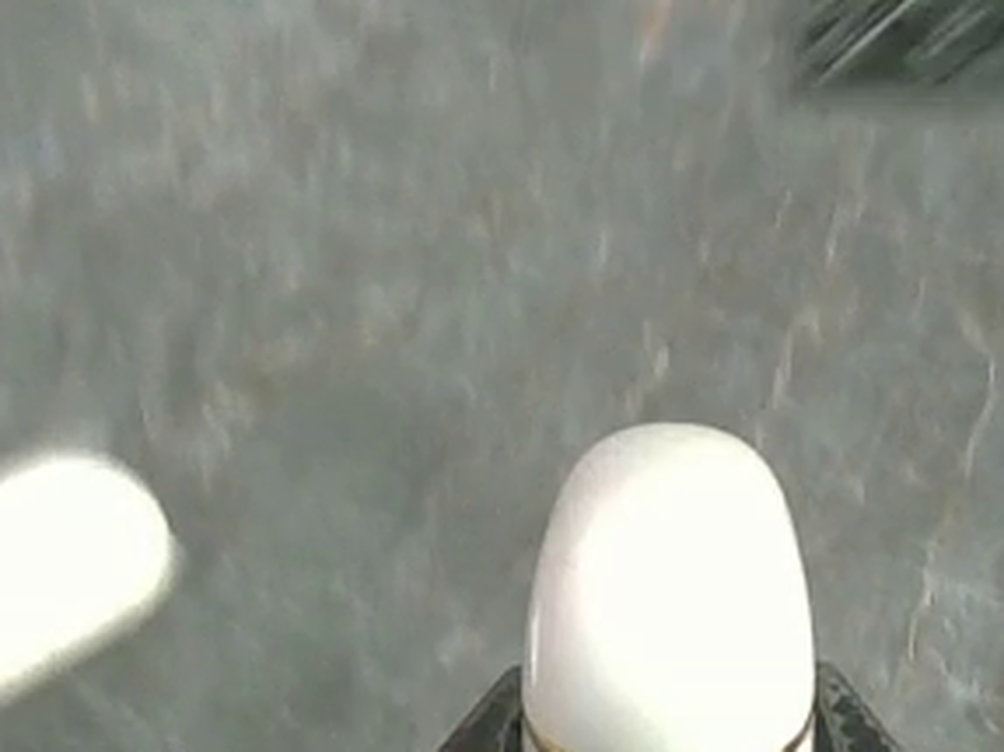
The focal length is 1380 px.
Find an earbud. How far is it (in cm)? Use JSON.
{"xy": [666, 645], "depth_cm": 10.3}
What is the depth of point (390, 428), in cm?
36.3
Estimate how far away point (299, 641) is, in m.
0.32
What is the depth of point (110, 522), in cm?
29.0
